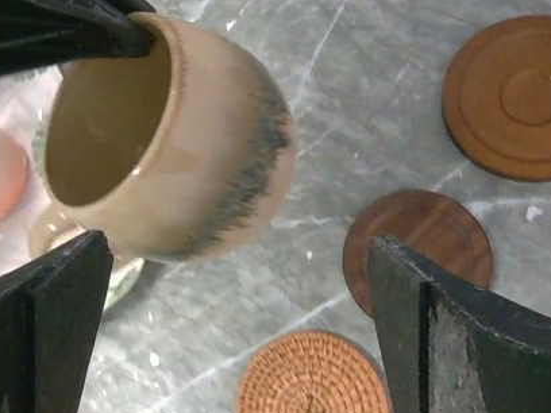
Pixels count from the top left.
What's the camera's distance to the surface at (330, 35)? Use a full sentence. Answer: Looking through the camera, the surface at (330, 35) is about 39.1 cm away.
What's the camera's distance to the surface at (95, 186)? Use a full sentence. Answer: Looking through the camera, the surface at (95, 186) is about 23.1 cm away.
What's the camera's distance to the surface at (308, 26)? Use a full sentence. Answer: Looking through the camera, the surface at (308, 26) is about 39.8 cm away.
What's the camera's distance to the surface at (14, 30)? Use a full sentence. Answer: Looking through the camera, the surface at (14, 30) is about 18.5 cm away.
